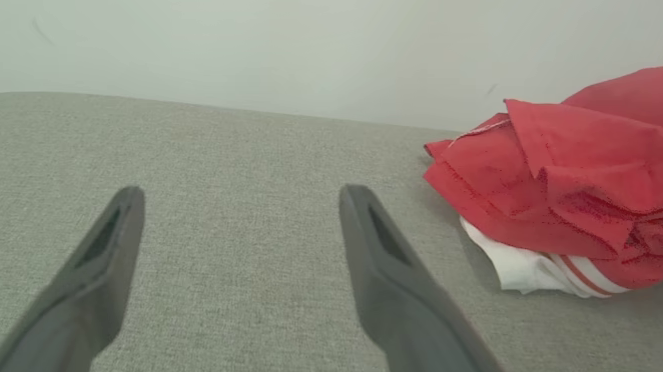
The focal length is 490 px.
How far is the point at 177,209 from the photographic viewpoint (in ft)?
0.966

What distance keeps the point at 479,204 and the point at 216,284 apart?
16.6 centimetres

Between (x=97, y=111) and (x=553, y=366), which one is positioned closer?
(x=553, y=366)

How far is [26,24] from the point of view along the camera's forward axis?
54.9cm

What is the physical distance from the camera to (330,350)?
0.229m

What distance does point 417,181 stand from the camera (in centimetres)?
37.6

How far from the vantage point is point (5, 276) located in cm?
22.5

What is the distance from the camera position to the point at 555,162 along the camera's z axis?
0.282 m

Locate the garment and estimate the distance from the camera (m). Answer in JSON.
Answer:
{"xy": [645, 156], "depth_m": 0.271}

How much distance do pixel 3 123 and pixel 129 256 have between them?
1.242 ft

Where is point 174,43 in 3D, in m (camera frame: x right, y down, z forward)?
(-0.196, -0.182, 0.586)

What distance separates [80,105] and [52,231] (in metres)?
0.208

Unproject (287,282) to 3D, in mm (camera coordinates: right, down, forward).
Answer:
(-23, 52, 259)

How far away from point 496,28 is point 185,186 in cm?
46.7

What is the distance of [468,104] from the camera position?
0.668 metres

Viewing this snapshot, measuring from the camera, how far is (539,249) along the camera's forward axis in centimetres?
28.3

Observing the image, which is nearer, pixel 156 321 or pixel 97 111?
pixel 156 321
